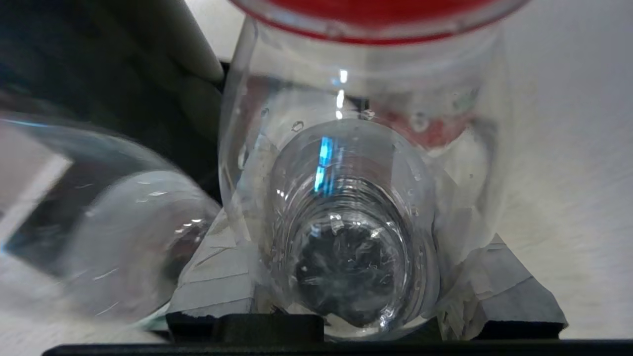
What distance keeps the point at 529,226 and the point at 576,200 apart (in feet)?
0.138

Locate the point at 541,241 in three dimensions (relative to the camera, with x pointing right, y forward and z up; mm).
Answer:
(159, 225, -44)

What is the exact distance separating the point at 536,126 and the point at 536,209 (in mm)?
74

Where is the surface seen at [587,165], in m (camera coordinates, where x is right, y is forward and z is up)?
(0.208, 0.243, 0.010)

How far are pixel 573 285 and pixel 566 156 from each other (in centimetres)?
10.1

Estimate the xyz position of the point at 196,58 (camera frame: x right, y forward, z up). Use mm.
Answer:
(-89, 229, 87)

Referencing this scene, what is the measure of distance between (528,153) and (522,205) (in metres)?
0.047

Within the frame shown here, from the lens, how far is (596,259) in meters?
0.214

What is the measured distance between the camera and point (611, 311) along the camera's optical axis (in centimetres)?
19.9

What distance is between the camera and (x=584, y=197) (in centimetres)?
23.4

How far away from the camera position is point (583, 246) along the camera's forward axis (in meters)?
0.219

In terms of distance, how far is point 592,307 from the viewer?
20.1cm

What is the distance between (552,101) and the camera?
0.271 metres

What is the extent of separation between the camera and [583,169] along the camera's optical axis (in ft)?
0.796

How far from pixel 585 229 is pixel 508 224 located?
0.051 meters

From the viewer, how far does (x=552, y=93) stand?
0.275m

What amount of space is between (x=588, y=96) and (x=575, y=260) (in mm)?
147

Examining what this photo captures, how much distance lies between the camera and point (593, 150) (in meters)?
0.248
